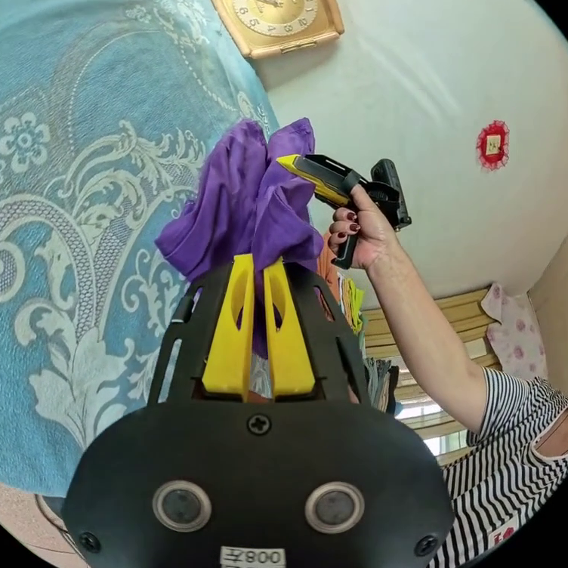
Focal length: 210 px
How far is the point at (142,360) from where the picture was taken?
approx. 13.7 cm
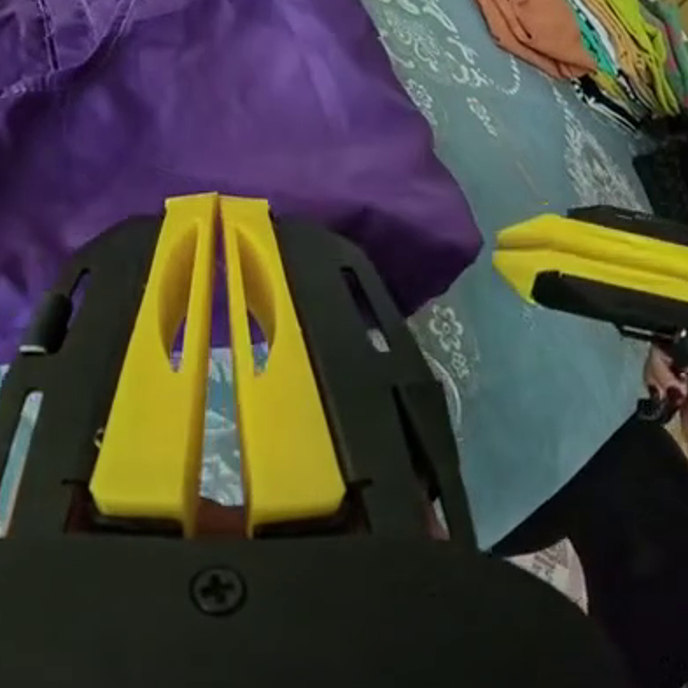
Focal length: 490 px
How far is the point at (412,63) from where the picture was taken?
approx. 52.4 cm
